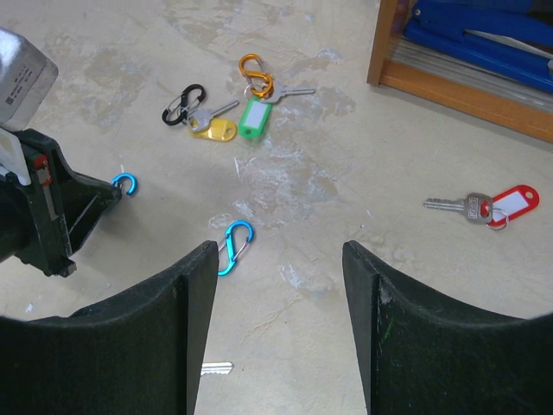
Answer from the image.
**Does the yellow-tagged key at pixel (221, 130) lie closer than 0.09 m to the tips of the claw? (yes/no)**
no

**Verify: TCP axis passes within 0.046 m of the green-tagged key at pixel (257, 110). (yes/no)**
no

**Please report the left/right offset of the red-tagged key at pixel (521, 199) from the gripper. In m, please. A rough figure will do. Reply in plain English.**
0.19 m right, more or less.

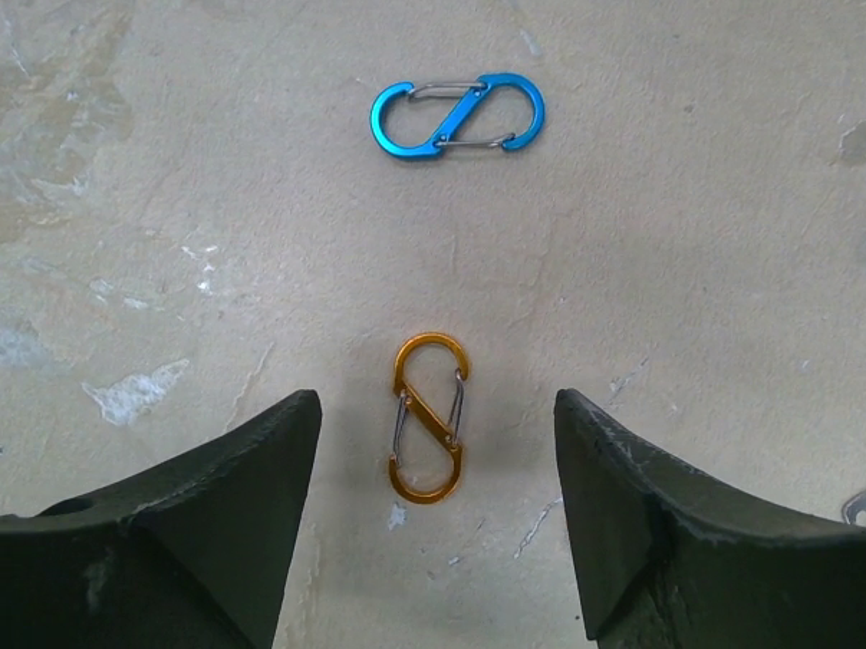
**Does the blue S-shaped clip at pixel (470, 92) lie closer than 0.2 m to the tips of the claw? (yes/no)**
yes

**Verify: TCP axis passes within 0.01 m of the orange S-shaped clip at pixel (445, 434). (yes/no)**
no

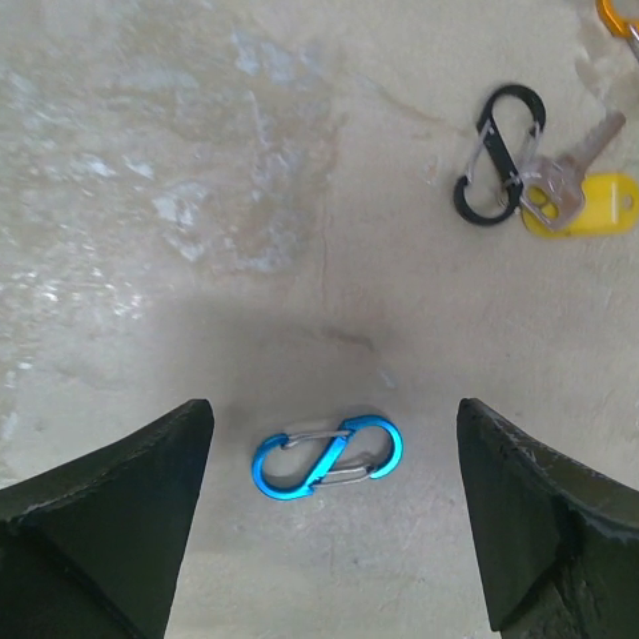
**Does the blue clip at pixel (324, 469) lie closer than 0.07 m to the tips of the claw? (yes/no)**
yes

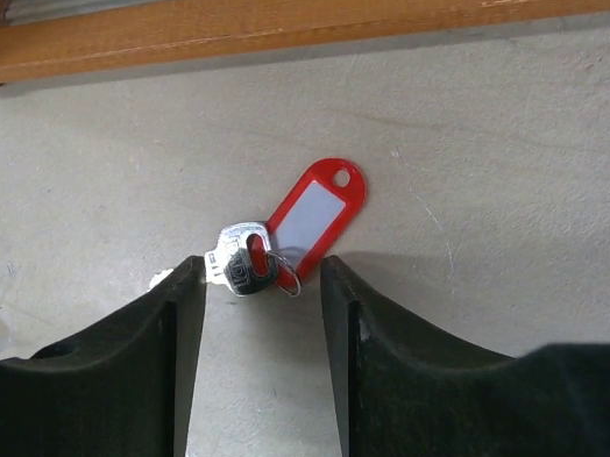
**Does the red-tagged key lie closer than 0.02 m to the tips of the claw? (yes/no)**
no

